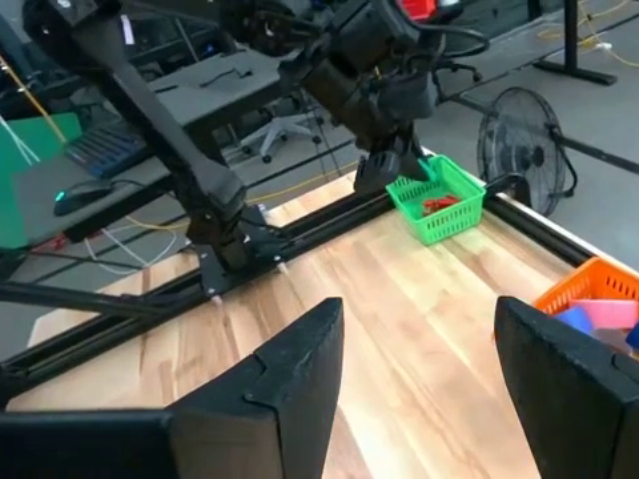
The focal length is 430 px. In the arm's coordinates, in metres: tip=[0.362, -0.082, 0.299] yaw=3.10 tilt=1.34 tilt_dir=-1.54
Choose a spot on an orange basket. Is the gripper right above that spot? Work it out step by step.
Orange basket: pixel (599, 280)
Spot straight below the gripper: below the image
Offset right in the image ≈ 0.142 m
Offset up in the image ≈ 0.267 m
Image right, in the arm's axes = (cos(yaw), sin(yaw)) = (cos(3.10), sin(3.10)) = (-0.999, 0.042)
Image up, in the arm's axes = (-sin(yaw), cos(yaw)) = (-0.042, -0.999)
Move = offset right · image right + offset up · image up = 0.142 · (-0.999, 0.042) + 0.267 · (-0.042, -0.999) = (-0.153, -0.261) m
Goal = tip + move = (0.362, -0.082) + (-0.153, -0.261) = (0.209, -0.343) m
Length of the move = √((-0.153)² + (-0.261)²) = 0.303 m
Lined up (within 0.02 m)? 0.303 ≥ 0.02, so no
